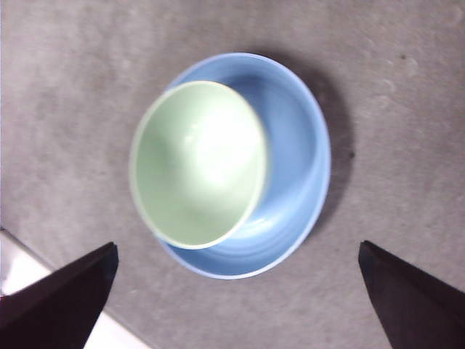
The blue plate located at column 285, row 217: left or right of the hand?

right

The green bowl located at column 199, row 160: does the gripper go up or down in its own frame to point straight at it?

down

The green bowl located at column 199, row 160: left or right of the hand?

left

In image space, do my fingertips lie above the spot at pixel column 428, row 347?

yes

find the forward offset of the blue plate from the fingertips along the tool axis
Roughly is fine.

about 15 cm

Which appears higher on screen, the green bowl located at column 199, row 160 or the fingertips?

the green bowl located at column 199, row 160

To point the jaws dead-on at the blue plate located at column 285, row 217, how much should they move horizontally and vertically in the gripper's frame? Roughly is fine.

right: 4 cm; down: 7 cm

